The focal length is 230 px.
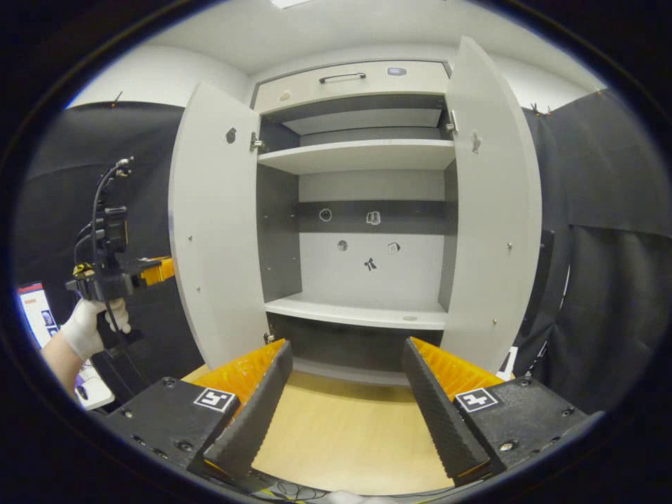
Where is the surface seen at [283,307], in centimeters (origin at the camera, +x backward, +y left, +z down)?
(-60.2, 15.0, 17.7)

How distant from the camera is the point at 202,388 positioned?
0.223 ft

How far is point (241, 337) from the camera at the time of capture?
0.483m

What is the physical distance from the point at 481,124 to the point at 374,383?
766 mm

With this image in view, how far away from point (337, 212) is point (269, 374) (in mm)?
737

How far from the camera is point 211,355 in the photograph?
37.3 cm

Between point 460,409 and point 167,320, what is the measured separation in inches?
51.32

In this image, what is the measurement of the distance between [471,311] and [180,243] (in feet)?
1.657

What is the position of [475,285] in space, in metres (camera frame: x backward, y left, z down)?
(-0.303, -0.221, 0.059)

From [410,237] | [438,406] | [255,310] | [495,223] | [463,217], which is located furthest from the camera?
[410,237]

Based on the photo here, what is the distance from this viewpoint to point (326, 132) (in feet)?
2.403

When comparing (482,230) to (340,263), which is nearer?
(482,230)

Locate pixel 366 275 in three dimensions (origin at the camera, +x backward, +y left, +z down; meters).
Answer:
(-0.818, -0.112, 0.098)

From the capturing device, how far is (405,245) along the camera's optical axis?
0.756 m

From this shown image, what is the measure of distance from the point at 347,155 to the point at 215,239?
370 millimetres

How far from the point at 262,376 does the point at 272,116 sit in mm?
661

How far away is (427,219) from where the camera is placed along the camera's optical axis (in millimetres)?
710

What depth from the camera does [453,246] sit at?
525 mm

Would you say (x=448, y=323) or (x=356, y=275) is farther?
(x=356, y=275)

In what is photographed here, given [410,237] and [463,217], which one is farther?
[410,237]

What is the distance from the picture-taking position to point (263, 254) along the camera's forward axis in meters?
0.608

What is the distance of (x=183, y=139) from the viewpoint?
27.5 cm

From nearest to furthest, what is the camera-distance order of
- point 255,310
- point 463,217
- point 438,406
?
point 438,406 < point 463,217 < point 255,310
